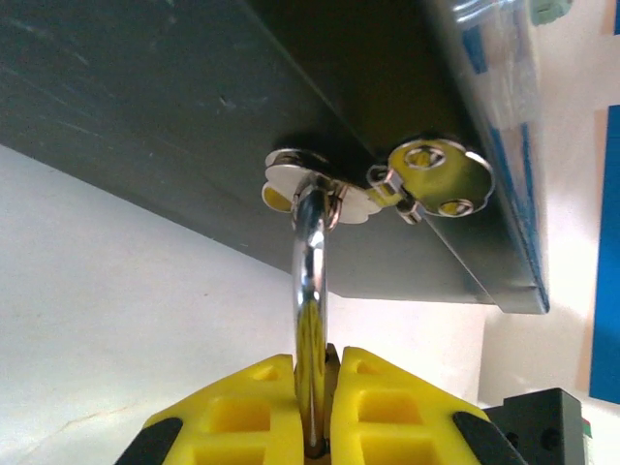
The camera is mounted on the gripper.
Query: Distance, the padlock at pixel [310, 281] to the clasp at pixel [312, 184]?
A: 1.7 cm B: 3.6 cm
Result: A
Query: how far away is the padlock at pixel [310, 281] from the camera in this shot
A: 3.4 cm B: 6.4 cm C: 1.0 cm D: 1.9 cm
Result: B
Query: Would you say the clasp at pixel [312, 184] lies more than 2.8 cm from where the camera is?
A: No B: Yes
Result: B
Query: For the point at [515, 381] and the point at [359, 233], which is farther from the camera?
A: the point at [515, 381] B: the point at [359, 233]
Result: A
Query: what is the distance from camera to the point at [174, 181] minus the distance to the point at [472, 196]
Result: 2.5 cm
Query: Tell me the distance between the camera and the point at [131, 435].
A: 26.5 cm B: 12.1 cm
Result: B
